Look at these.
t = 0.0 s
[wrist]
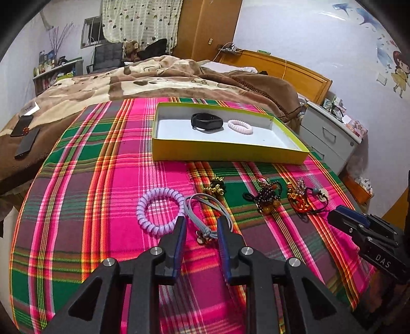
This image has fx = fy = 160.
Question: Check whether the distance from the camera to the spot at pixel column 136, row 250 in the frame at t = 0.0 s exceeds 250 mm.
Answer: No

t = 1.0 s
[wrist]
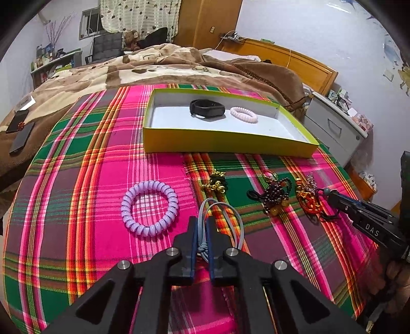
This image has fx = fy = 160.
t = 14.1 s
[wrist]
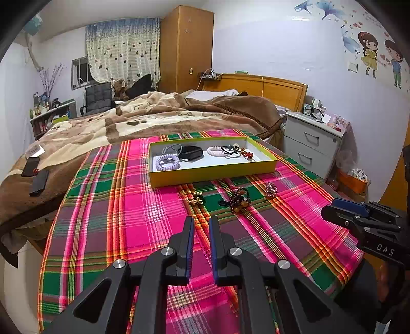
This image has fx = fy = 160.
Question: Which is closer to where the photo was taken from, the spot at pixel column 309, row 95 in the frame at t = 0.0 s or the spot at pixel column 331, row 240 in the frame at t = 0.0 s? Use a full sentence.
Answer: Depth-wise, of the spot at pixel column 309, row 95 in the frame at t = 0.0 s and the spot at pixel column 331, row 240 in the frame at t = 0.0 s, the nearer is the spot at pixel column 331, row 240 in the frame at t = 0.0 s.

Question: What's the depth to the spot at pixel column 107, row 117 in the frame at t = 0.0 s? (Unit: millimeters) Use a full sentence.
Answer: The distance between the camera and the spot at pixel column 107, row 117 in the frame at t = 0.0 s comes out to 279 mm.

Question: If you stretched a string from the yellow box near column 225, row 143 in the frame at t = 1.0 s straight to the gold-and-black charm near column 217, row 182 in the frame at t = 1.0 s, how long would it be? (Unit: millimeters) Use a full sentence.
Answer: The direct distance between the yellow box near column 225, row 143 in the frame at t = 1.0 s and the gold-and-black charm near column 217, row 182 in the frame at t = 1.0 s works out to 60 mm.

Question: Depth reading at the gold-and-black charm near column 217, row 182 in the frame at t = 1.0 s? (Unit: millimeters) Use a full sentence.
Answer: The range from the camera to the gold-and-black charm near column 217, row 182 in the frame at t = 1.0 s is 152 mm.

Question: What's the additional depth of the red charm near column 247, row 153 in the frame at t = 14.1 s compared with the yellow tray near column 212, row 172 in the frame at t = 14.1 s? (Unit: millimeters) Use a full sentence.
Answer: The red charm near column 247, row 153 in the frame at t = 14.1 s is more remote from the camera than the yellow tray near column 212, row 172 in the frame at t = 14.1 s by 97 mm.

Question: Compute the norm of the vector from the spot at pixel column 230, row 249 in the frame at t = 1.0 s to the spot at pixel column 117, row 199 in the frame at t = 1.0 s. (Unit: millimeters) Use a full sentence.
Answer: The actual distance between the spot at pixel column 230, row 249 in the frame at t = 1.0 s and the spot at pixel column 117, row 199 in the frame at t = 1.0 s is close to 111 mm.

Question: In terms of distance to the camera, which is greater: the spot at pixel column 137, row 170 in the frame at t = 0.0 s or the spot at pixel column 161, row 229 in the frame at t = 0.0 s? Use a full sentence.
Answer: Depth comparison of the spot at pixel column 137, row 170 in the frame at t = 0.0 s and the spot at pixel column 161, row 229 in the frame at t = 0.0 s: the farther is the spot at pixel column 137, row 170 in the frame at t = 0.0 s.

